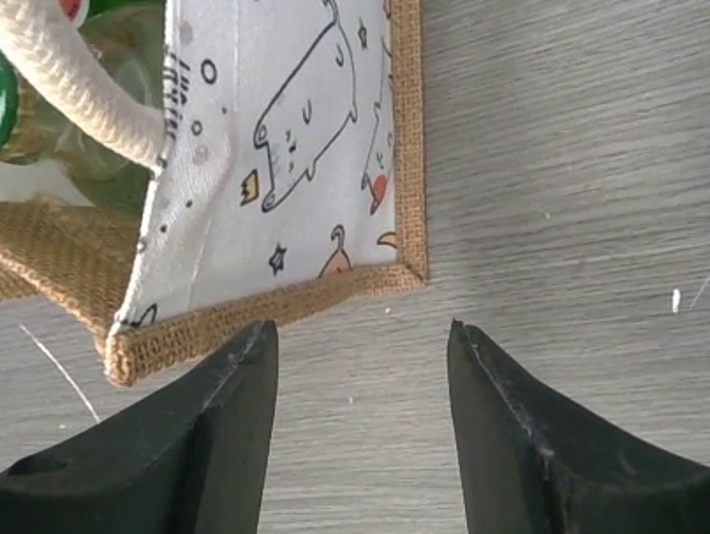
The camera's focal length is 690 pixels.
Tell me how far into the scene the spot at pixel <319, 168> sits, measured from the camera.
[A] 21 centimeters
[B] 81 centimeters
[C] 41 centimeters
[D] 160 centimeters
Answer: [A] 21 centimeters
Which sits further from the lens, the spot at pixel <703, 511> or the spot at pixel <566, 25>?
[A] the spot at pixel <703, 511>
[B] the spot at pixel <566, 25>
Answer: [B] the spot at pixel <566, 25>
How far are the spot at pixel <303, 247> and the spot at pixel <566, 25> from each other?
[A] 6 centimeters
[B] 13 centimeters
[C] 28 centimeters
[D] 61 centimeters
Answer: [B] 13 centimeters
Estimate how far from the lens the spot at pixel <303, 247> is.
[A] 21 centimeters
[B] 33 centimeters
Answer: [A] 21 centimeters
Calculate the distance from the spot at pixel <702, 120> to the spot at pixel <175, 293>.
[A] 9 centimeters
[B] 19 centimeters
Answer: [B] 19 centimeters
